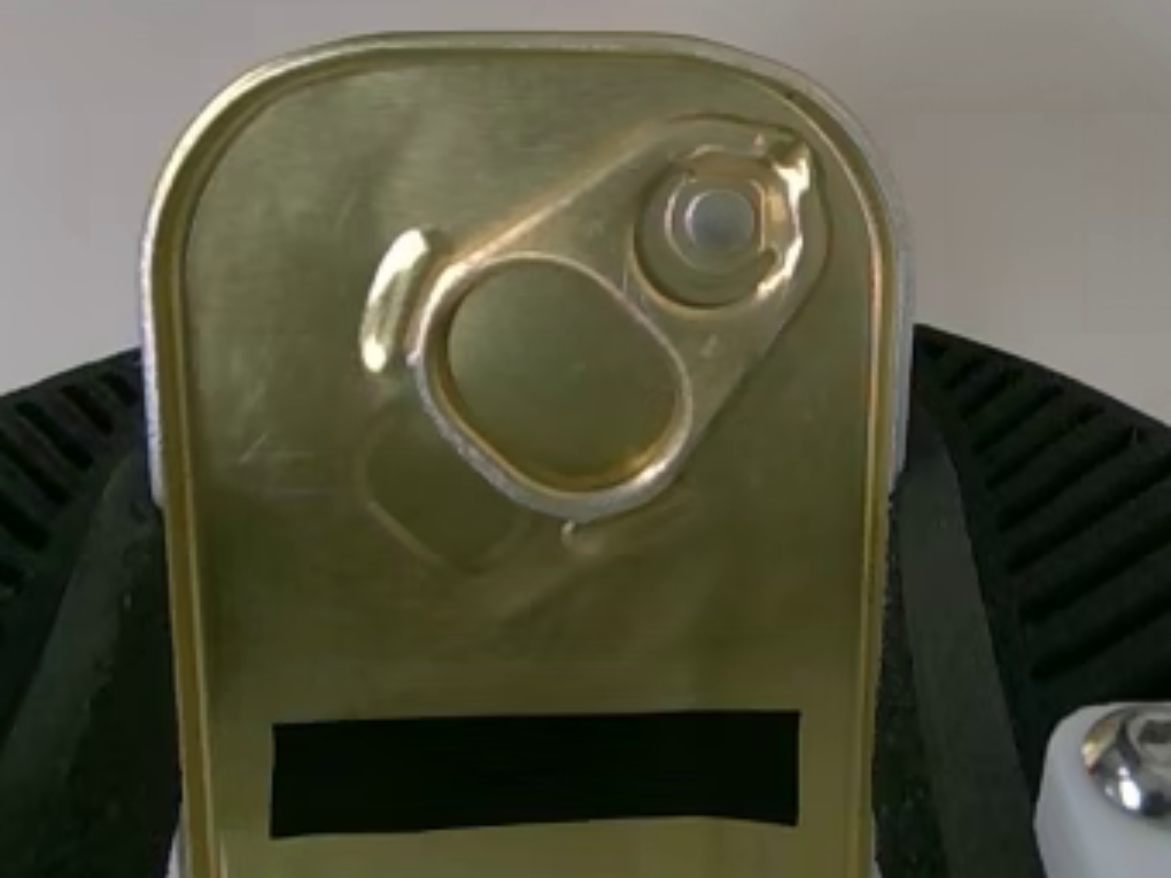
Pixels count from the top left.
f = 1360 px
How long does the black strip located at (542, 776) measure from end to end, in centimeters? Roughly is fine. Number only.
4
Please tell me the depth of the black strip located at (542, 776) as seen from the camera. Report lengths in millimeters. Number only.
99
